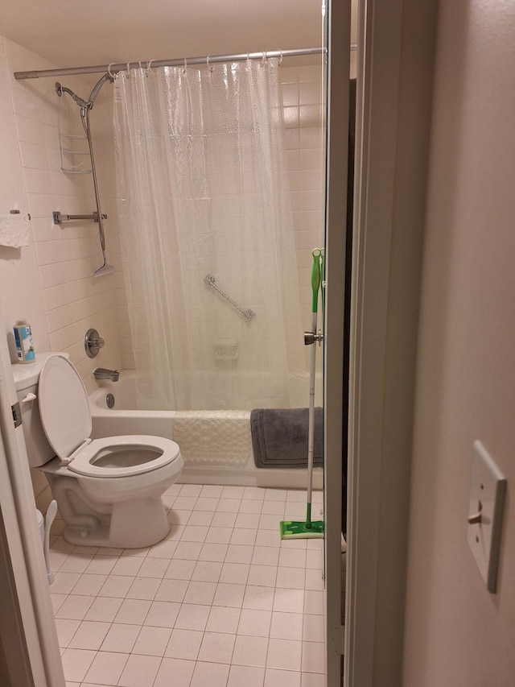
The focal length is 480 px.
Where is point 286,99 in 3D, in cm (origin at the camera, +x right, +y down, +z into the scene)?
(17, -142, 282)

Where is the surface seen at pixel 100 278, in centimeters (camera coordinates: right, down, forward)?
(-100, -41, 305)

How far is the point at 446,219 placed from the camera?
0.57 meters

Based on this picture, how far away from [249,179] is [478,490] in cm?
225

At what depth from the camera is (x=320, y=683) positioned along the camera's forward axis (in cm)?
154

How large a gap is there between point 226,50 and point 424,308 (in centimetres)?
239

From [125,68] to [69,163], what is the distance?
636 mm

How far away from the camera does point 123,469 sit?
2102mm

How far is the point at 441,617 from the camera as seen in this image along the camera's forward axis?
1.98 feet

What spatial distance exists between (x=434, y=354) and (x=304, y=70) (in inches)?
104

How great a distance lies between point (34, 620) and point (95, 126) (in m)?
2.66

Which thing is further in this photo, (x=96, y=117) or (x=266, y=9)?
(x=96, y=117)

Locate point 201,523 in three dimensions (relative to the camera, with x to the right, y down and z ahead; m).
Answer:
(-0.28, 0.88, 2.37)

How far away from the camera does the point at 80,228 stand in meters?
2.83

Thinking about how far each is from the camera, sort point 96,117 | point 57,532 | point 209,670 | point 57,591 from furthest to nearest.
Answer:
point 96,117 > point 57,532 > point 57,591 > point 209,670

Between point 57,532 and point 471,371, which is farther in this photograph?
point 57,532

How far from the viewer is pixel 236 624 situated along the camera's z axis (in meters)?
1.78

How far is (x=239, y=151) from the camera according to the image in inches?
96.3

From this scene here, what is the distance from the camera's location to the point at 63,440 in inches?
85.3

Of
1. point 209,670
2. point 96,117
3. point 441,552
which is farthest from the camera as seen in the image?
point 96,117

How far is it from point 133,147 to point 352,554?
2.29 metres

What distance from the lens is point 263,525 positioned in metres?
2.34

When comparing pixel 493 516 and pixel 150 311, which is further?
pixel 150 311
